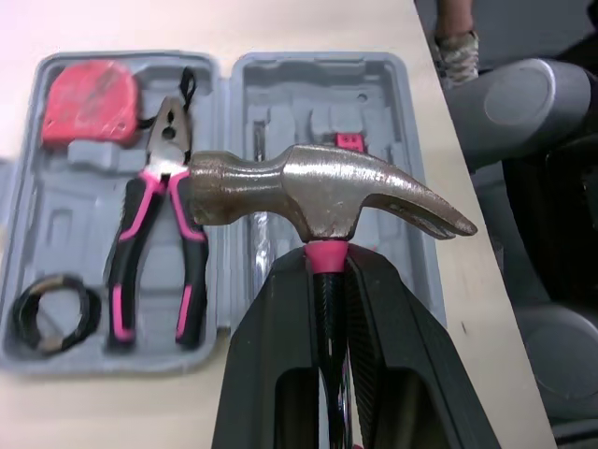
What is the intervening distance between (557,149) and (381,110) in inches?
8.33

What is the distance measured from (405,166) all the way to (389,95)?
56 millimetres

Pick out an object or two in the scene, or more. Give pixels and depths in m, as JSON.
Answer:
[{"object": "open tool case", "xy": [308, 84], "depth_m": 0.259}, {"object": "hammer", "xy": [319, 191], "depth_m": 0.095}]

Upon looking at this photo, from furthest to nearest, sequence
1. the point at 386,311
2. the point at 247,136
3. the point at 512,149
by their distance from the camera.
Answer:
the point at 512,149
the point at 247,136
the point at 386,311

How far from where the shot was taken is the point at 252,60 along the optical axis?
0.259 metres

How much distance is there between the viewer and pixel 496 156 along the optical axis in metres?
0.389

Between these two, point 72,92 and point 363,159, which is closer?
point 363,159

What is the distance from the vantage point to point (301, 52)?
0.854 feet

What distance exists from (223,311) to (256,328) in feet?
0.478

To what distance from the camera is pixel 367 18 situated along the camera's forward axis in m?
0.295

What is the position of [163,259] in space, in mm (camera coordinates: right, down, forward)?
(-81, 21, 219)

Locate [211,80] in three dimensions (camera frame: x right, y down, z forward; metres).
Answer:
(-0.062, -0.101, 0.257)

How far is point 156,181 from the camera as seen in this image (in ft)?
0.751

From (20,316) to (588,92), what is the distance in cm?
47.1

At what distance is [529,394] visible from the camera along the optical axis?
214mm

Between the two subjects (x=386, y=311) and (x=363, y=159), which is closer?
(x=386, y=311)

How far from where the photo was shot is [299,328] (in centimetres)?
6.4

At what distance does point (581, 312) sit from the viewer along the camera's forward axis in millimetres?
299
